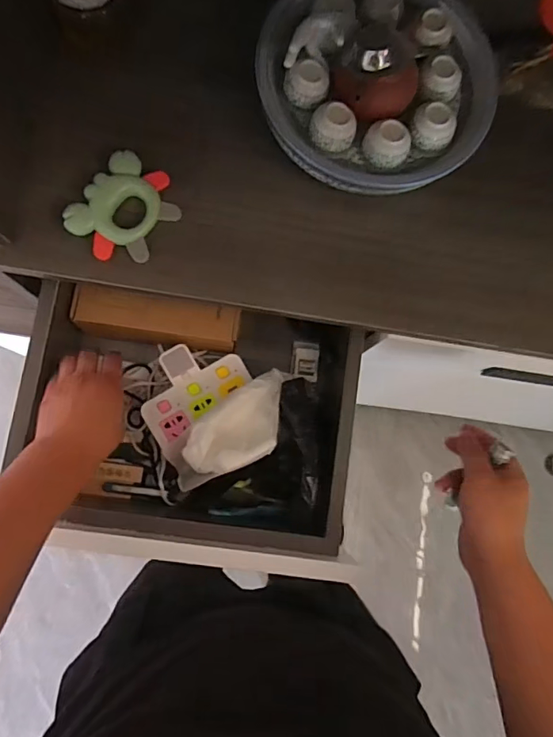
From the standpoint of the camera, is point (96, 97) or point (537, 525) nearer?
point (96, 97)

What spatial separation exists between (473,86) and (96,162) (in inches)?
15.69

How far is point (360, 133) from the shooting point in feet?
1.58

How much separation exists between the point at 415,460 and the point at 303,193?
3.935 feet

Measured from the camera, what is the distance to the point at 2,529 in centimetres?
38.1

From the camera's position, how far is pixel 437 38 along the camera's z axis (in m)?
0.50

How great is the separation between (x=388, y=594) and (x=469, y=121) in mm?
1269

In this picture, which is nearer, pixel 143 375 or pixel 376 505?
pixel 143 375

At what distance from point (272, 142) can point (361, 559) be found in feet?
4.20

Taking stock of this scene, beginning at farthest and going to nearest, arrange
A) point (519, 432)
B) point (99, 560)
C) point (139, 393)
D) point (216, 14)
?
point (519, 432)
point (99, 560)
point (139, 393)
point (216, 14)

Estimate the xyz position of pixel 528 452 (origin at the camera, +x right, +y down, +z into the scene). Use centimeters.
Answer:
(80.4, 26.7, 155.6)

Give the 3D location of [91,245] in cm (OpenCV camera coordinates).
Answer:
(-18.6, -12.4, 48.9)

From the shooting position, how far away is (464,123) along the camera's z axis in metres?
0.51

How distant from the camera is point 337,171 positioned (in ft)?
1.61

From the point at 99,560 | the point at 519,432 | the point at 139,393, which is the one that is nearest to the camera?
the point at 139,393

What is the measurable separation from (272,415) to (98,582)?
1.10 meters

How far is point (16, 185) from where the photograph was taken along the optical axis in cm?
47.2

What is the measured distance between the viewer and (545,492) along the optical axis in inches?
61.20

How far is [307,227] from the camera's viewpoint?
0.51m

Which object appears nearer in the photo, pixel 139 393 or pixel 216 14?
pixel 216 14

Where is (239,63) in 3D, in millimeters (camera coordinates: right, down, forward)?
(-37, -305, 486)

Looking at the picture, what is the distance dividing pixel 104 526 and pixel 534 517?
1.51 meters

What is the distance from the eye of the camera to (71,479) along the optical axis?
441 mm
